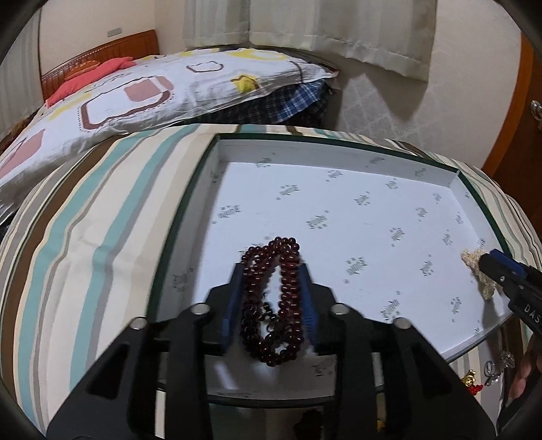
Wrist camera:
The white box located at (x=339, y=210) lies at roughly 17.9 centimeters from the camera.
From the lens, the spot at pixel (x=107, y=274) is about 12.0 centimeters away.
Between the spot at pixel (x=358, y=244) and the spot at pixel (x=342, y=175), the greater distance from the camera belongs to the spot at pixel (x=342, y=175).
